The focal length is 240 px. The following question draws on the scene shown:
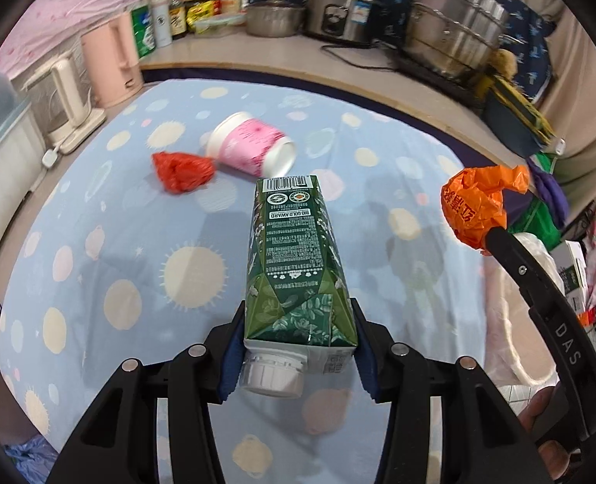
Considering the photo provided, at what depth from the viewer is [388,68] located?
1.511ft

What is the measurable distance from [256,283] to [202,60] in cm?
57.7

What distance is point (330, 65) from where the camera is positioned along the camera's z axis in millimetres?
424

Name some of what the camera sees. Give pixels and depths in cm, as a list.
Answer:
- green carton (297,262): 10.0 cm
- spotted cloth (103,270): 19.3 cm

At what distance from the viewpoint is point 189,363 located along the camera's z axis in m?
0.066

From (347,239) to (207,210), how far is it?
15.3 centimetres

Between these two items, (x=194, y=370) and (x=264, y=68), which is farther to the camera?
(x=264, y=68)

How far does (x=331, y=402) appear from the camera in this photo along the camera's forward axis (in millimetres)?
172

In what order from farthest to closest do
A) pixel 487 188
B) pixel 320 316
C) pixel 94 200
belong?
pixel 94 200, pixel 487 188, pixel 320 316

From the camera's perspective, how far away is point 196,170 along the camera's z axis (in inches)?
9.05

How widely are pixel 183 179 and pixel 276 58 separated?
0.403m

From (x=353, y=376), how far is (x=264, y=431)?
0.093m

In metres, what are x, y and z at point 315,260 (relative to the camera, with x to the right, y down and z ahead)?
(0.007, 0.008, 0.101)

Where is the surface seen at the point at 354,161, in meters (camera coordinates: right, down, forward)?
(0.077, -0.109, 0.304)

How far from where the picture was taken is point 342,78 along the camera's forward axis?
0.391m

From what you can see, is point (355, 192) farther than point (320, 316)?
Yes

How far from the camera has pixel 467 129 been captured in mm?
386

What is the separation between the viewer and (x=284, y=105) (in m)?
0.352
